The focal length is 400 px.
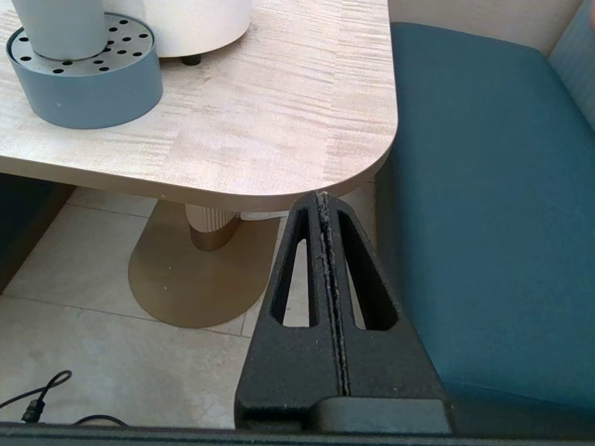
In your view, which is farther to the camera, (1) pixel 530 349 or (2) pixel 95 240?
(2) pixel 95 240

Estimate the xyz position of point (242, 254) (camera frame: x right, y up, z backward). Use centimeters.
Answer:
(-15.3, -8.6, -110.1)

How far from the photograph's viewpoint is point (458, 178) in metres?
0.838

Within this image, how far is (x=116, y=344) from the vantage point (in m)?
0.910

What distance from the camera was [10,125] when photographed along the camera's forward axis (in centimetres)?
33.4

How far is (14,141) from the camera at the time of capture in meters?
0.322

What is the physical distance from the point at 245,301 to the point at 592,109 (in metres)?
1.061

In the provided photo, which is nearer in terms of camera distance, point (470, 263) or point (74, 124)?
point (74, 124)

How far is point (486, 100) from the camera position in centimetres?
104.0

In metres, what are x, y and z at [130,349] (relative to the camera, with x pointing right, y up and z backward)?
(-0.384, -0.292, -0.904)

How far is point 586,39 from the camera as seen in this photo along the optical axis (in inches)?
45.43

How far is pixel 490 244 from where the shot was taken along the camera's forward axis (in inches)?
28.63

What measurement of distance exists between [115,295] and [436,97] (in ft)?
3.132

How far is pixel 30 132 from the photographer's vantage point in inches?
13.12

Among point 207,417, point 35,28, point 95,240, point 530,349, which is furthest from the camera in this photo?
point 95,240

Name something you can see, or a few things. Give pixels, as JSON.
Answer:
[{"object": "cable", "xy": [33, 405]}]

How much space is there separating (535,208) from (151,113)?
0.747 metres

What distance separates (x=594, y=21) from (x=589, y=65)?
0.369 feet
